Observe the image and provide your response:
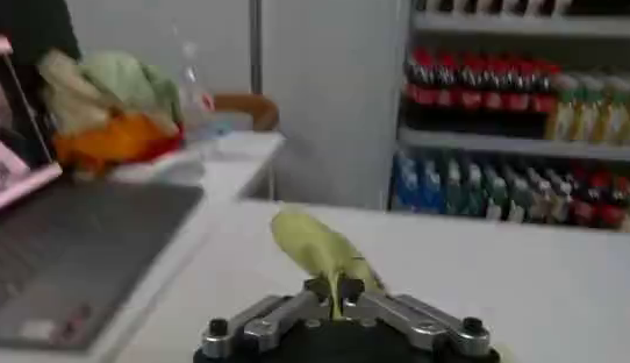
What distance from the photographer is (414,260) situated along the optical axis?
488 mm

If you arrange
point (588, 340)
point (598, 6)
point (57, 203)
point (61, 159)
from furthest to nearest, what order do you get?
point (598, 6) → point (61, 159) → point (57, 203) → point (588, 340)

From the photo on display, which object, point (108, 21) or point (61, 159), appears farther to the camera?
point (108, 21)

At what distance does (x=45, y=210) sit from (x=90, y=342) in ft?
0.991

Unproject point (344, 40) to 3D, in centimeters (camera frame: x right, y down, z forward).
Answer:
(13.3, -63.5, 174.5)

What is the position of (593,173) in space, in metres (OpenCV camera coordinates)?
(0.941, -0.025, 1.298)

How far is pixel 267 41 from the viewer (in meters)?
1.806

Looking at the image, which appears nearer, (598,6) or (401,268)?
(401,268)

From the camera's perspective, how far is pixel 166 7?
1831mm

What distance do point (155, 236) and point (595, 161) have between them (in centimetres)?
152.2

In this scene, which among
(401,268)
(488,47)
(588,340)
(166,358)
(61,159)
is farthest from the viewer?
(488,47)

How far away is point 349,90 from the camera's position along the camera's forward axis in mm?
1821

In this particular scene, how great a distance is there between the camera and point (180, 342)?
0.351 m

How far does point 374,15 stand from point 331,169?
29.36 inches

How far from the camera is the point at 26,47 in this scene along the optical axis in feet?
2.233

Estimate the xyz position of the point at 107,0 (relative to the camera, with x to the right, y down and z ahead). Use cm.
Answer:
(-101.2, -88.0, 186.5)

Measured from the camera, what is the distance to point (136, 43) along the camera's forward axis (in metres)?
1.918

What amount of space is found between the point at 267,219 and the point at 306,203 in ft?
4.988

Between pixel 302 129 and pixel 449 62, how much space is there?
2.794 feet

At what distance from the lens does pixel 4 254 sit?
0.447 meters

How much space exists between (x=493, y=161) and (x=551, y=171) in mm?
198

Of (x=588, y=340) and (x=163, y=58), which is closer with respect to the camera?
(x=588, y=340)

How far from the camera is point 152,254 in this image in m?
0.462
